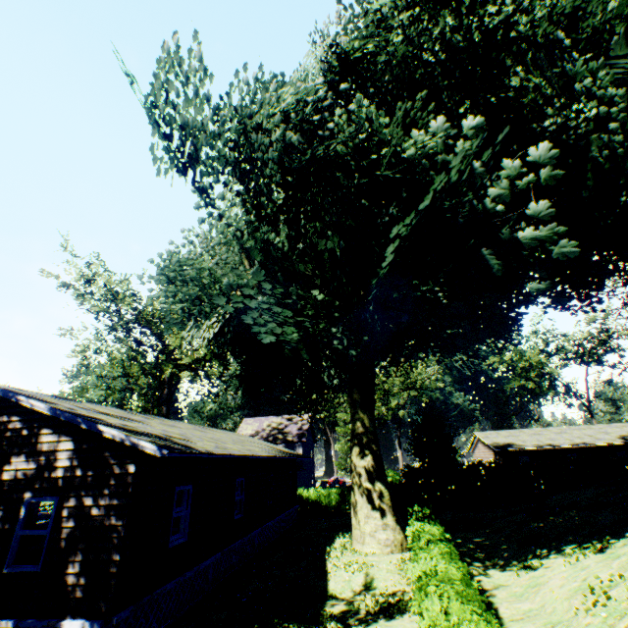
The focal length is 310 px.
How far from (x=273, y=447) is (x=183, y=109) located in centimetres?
2033

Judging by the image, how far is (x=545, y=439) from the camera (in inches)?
1457

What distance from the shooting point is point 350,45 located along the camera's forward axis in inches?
381

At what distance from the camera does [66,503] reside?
8258 millimetres

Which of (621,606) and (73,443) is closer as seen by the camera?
(621,606)

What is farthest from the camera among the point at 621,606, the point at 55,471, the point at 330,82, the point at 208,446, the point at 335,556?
the point at 335,556

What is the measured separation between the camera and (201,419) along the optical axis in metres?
78.1

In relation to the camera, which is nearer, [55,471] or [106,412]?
[55,471]

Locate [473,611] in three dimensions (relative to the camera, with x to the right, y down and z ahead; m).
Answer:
(2.58, 4.83, 5.09)

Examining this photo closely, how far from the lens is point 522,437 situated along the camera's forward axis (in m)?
38.4

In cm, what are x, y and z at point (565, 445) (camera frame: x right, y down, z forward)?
(2775, 1455, 3462)

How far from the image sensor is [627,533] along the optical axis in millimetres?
9914

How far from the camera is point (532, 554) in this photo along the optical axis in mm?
11609

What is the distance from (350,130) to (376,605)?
45.9 ft

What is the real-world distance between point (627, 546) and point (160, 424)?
1622cm

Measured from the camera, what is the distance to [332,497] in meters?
28.7

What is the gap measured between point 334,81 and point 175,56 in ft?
15.8

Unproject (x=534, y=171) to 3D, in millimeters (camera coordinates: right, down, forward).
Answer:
(10693, -6930, 15242)

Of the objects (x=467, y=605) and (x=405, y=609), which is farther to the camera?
(x=405, y=609)

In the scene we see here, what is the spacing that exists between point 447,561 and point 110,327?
30.3m

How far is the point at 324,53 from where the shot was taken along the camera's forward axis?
10547 mm

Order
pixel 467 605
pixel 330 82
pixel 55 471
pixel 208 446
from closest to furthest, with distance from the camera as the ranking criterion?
1. pixel 467 605
2. pixel 55 471
3. pixel 330 82
4. pixel 208 446

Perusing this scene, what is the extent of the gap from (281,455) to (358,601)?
326 inches
